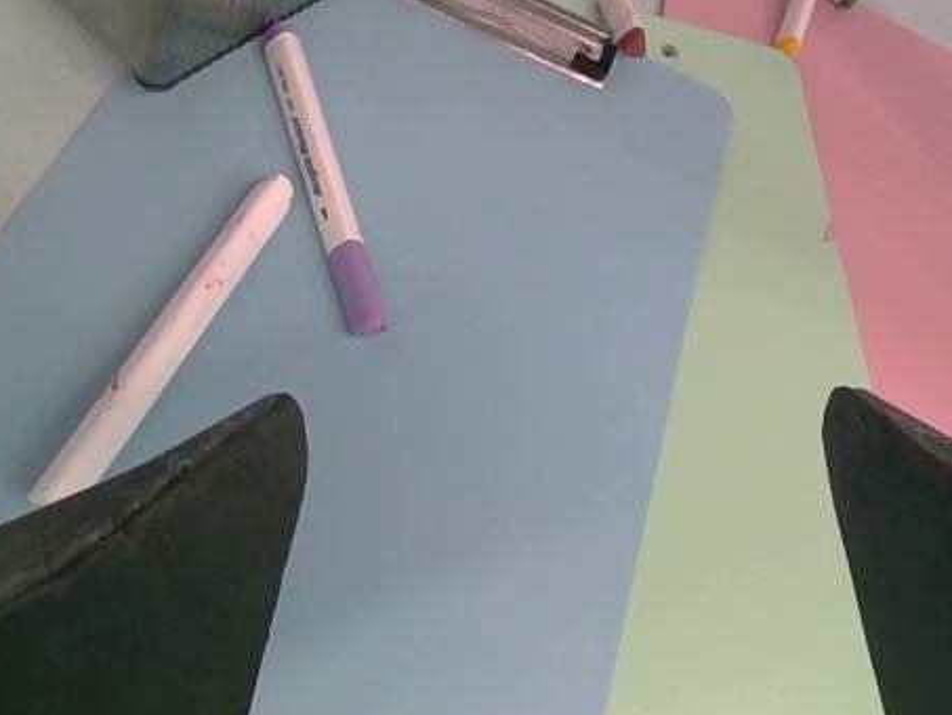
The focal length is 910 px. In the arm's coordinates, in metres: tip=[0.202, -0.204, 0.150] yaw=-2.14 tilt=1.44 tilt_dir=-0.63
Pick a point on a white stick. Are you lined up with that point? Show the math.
White stick: at (135, 387)
Going straight down, the gripper lands at: (359, 591)
Offset right in the image ≈ -0.070 m
Offset up in the image ≈ 0.047 m
Image right, in the arm's axes = (cos(yaw), sin(yaw)) = (cos(-2.14), sin(-2.14)) = (-0.539, -0.842)
Image up, in the arm's axes = (-sin(yaw), cos(yaw)) = (0.842, -0.539)
Move = offset right × image right + offset up × image up = -0.070 × (-0.539, -0.842) + 0.047 × (0.842, -0.539) = (0.077, 0.034) m
New position = tip + move = (0.202, -0.204) + (0.077, 0.034) = (0.279, -0.170) m
Distance to move = √(0.077² + 0.034²) = 0.084 m
Lined up (within 0.02 m)? 0.084 ≥ 0.02, so no
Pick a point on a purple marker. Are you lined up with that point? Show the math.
Purple marker: at (288, 72)
Going straight down, the gripper lands at: (359, 591)
Offset right in the image ≈ -0.048 m
Offset up in the image ≈ 0.171 m
Image right, in the arm's axes = (cos(yaw), sin(yaw)) = (cos(-2.14), sin(-2.14)) = (-0.539, -0.842)
Image up, in the arm's axes = (-sin(yaw), cos(yaw)) = (0.842, -0.539)
Move = offset right × image right + offset up × image up = -0.048 × (-0.539, -0.842) + 0.171 × (0.842, -0.539) = (0.170, -0.052) m
New position = tip + move = (0.202, -0.204) + (0.170, -0.052) = (0.372, -0.256) m
Distance to move = √(0.170² + (-0.052)²) = 0.178 m
Lined up (within 0.02 m)? 0.178 ≥ 0.02, so no
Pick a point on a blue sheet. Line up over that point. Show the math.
Blue sheet: at (530, 181)
Going straight down, the gripper lands at: (359, 591)
Offset right in the image ≈ 0.046 m
Offset up in the image ≈ 0.156 m
Image right, in the arm's axes = (cos(yaw), sin(yaw)) = (cos(-2.14), sin(-2.14)) = (-0.539, -0.842)
Image up, in the arm's axes = (-sin(yaw), cos(yaw)) = (0.842, -0.539)
Move = offset right × image right + offset up × image up = 0.046 × (-0.539, -0.842) + 0.156 × (0.842, -0.539) = (0.107, -0.123) m
New position = tip + move = (0.202, -0.204) + (0.107, -0.123) = (0.309, -0.327) m
Distance to move = √(0.107² + (-0.123)²) = 0.163 m
Lined up before moving (within 0.02 m)? 0.163 ≥ 0.02, so no
